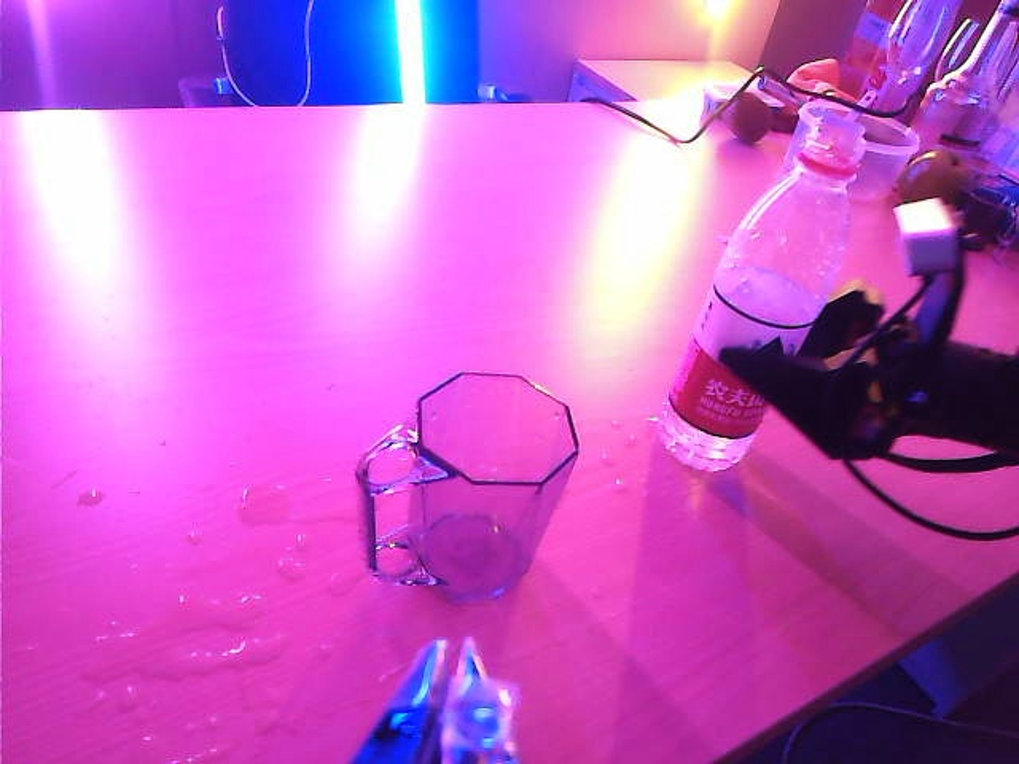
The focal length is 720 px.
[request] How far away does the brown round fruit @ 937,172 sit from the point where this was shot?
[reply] 903 mm.
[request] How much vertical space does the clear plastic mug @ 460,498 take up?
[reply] 105 mm.
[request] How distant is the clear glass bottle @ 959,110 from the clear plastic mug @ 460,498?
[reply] 967 mm.
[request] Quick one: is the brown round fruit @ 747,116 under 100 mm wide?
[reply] Yes.
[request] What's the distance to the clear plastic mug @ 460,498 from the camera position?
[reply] 329 mm.
